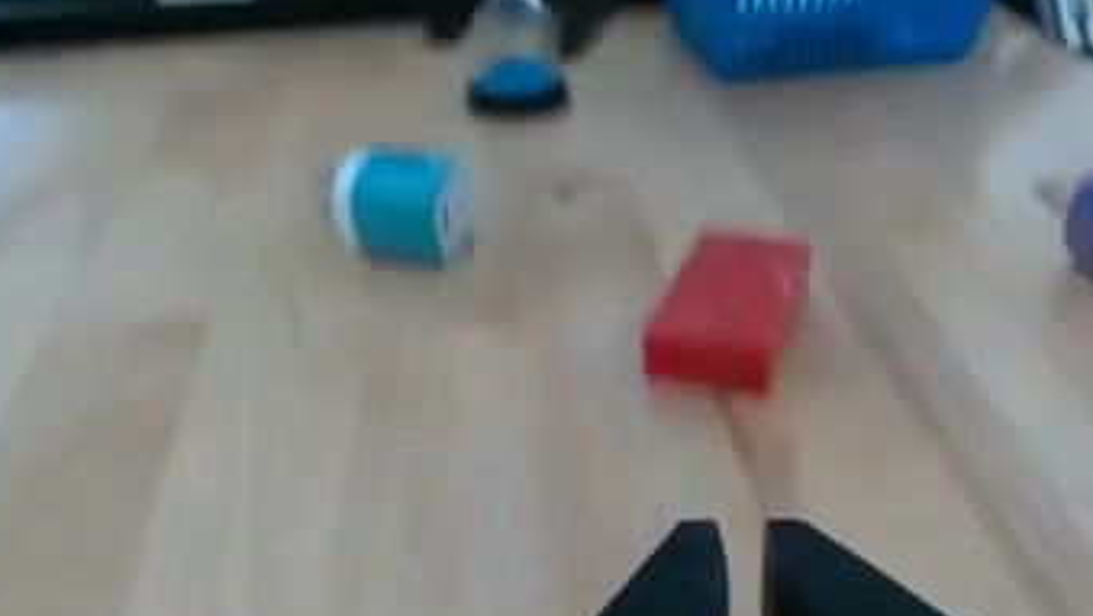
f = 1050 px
From the viewpoint of this photo, the red block is twenty-eight centimetres away.
A grasp on the red block requires a jaw opening of about four centimetres.
